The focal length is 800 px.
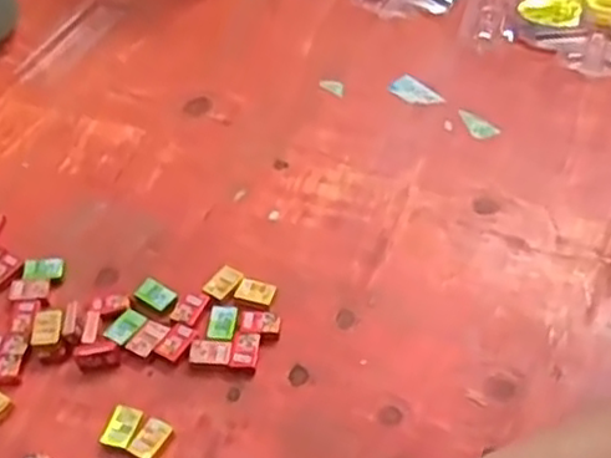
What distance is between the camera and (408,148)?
62.1 cm

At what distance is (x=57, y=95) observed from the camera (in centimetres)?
67.7

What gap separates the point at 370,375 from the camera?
0.488 meters

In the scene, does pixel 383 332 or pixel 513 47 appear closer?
pixel 383 332

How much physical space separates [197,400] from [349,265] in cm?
14.0

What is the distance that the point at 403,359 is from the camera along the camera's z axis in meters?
0.494

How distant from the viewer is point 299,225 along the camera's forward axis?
1.900 ft

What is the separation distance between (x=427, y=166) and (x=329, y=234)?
0.098 m

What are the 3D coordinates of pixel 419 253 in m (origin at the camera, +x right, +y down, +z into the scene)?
(0.080, 0.018, 0.556)

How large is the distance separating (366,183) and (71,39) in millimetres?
300

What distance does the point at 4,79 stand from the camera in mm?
698

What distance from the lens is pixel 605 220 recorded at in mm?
572

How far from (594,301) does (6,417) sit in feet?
1.244

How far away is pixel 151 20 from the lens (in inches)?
29.01

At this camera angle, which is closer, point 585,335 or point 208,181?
point 585,335

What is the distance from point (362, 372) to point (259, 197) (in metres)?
0.169

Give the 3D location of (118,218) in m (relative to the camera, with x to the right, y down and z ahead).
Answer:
(-0.132, -0.006, 0.584)

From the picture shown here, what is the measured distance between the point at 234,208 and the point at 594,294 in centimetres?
25.8

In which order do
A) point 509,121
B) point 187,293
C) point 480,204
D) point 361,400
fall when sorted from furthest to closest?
point 509,121
point 480,204
point 187,293
point 361,400

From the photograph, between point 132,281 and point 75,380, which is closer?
point 75,380

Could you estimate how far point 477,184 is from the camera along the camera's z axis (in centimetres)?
59.7

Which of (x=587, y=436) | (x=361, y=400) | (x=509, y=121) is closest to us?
(x=587, y=436)

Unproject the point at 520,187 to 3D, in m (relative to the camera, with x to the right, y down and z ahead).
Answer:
(0.160, -0.030, 0.595)
